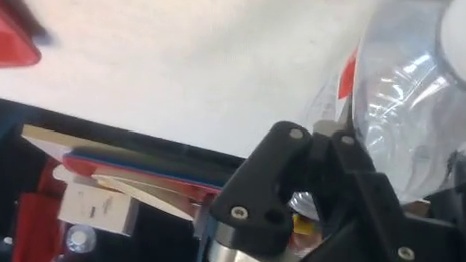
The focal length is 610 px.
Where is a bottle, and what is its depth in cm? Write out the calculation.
Location: (80, 237)
Edge pixels: (66, 239), (95, 239)
Size in the image = 95 - 66 = 29 px
Actual size ~ 7.6 cm
Distance = focal length * actual size / size in the image = 610 * 7.6 / 29 = 159.9 cm
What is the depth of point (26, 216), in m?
2.01
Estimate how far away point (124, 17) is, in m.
0.34
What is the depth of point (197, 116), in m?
0.52
